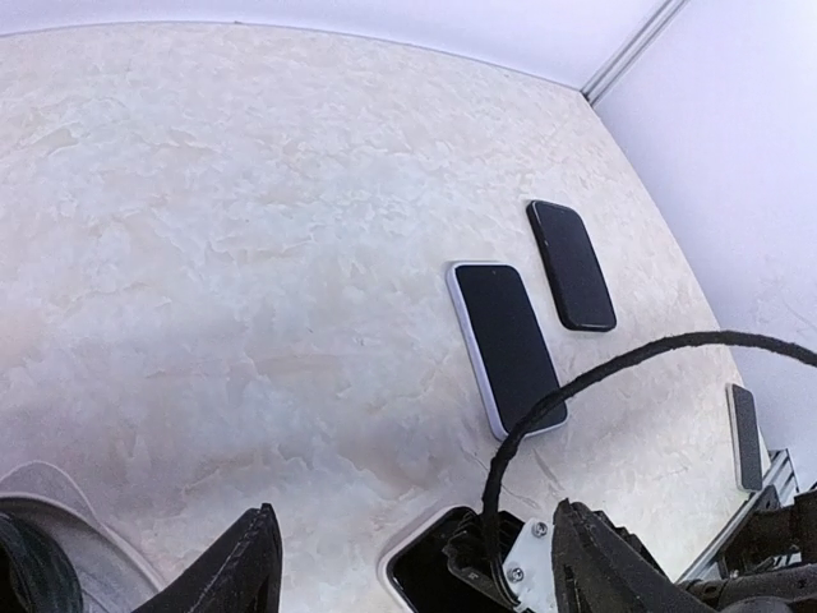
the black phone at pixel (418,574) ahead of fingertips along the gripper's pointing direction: 8.6 cm
